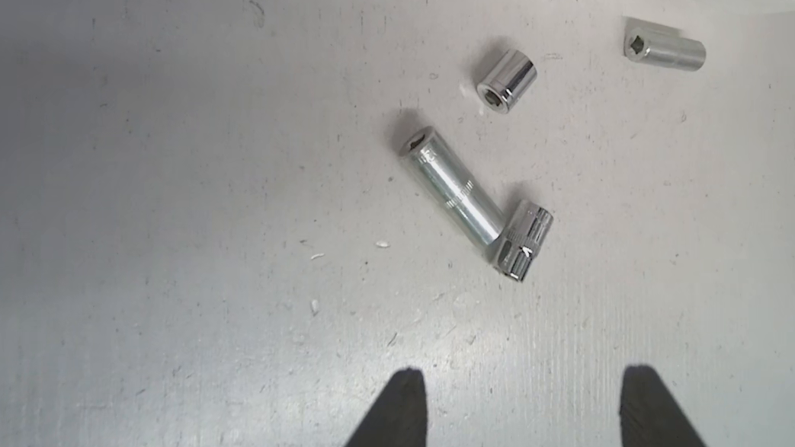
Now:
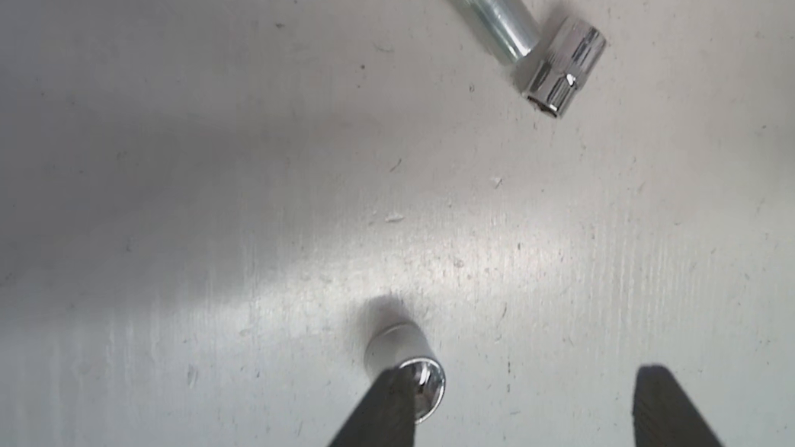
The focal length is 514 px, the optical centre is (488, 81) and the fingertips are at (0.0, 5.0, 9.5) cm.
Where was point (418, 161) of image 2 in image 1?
[410, 332]
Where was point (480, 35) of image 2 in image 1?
[457, 224]
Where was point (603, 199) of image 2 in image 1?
[556, 337]
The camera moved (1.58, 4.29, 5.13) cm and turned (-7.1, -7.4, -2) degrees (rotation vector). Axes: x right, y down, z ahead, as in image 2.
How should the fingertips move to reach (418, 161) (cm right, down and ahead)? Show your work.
Same point in image 1: (410, 332)
Lens distortion: small, but non-square pixels can throw off triangulation
Estimated depth ≈ 16.5 cm
Right of the camera ≈ -2.3 cm
Down from the camera ≈ 2.4 cm
Offset = (right, down, depth) − fingertips = (-2.3, 2.4, 16.5) − (0.0, 5.0, 9.5) = (-2.3, -2.6, 7.0) cm
Between the fingers? no
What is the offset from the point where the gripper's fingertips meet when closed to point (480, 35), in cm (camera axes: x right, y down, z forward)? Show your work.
Same point in image 1: (457, 224)
Lens distortion: small, but non-square pixels can throw off triangulation
Estimated depth ≈ 16.8 cm
Right of the camera = (x − centre x) × depth ÷ focal length = (480 − 488) × 16.8 ÷ 514 = -0.3 cm
Down from the camera = (y − centre y) × depth ÷ focal length = (35 − 81) × 16.8 ÷ 514 = -1.5 cm
Offset = (right, down, depth) − fingertips = (-0.3, -1.5, 16.8) − (0.0, 5.0, 9.5) = (-0.3, -6.5, 7.3) cm
Between the fingers? no
